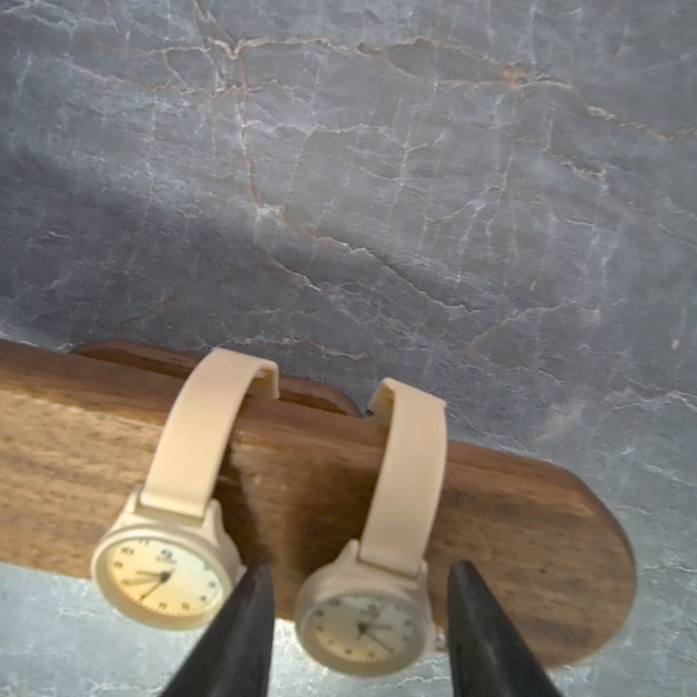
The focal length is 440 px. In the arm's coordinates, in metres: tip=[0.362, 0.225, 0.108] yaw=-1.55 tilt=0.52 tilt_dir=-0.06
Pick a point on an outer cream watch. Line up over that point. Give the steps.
Outer cream watch: at (365, 630)
Going straight down, the gripper lands at: (359, 591)
Offset right in the image ≈ 0.001 m
Offset up in the image ≈ -0.011 m
Image right, in the arm's axes = (cos(yaw), sin(yaw)) = (cos(-1.55), sin(-1.55)) = (0.021, -1.000)
Image up, in the arm's axes = (-sin(yaw), cos(yaw)) = (1.000, 0.021)
Move = offset right * image right + offset up * image up = 0.001 * (0.021, -1.000) + (-0.011) * (1.000, 0.021) = (-0.011, -0.001) m
Goal = tip + move = (0.362, 0.225) + (-0.011, -0.001) = (0.351, 0.224) m
Length of the move = sqrt((-0.011)^2 + (-0.001)^2) = 0.011 m
Lined up before moving (within 0.02 m)? 0.011 < 0.02, so yes
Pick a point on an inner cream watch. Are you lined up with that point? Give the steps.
Inner cream watch: at (167, 581)
Going straight down, the gripper lands at: (359, 591)
Offset right in the image ≈ -0.043 m
Offset up in the image ≈ 0.000 m
Image right, in the arm's axes = (cos(yaw), sin(yaw)) = (cos(-1.55), sin(-1.55)) = (0.021, -1.000)
Image up, in the arm's axes = (-sin(yaw), cos(yaw)) = (1.000, 0.021)
Move = offset right * image right + offset up * image up = -0.043 * (0.021, -1.000) + 0.000 * (1.000, 0.021) = (-0.001, 0.043) m
Goal = tip + move = (0.362, 0.225) + (-0.001, 0.043) = (0.361, 0.268) m
Length of the move = sqrt((-0.001)^2 + 0.043^2) = 0.043 m
Lined up (within 0.02 m)? 0.043 >= 0.02, so no
